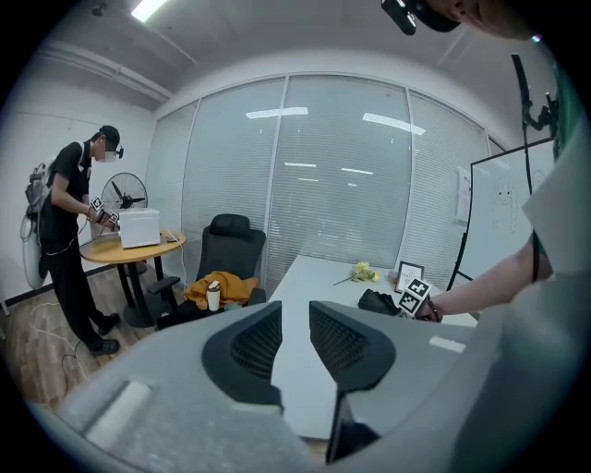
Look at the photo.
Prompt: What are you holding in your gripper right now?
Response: Nothing

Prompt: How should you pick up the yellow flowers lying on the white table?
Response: Gently, by the stem

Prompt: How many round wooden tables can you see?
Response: There is one round wooden table.

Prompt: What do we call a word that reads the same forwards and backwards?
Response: A word that reads the same in both directions is called a palindrome.

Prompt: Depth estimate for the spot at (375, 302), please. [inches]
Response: 17.5

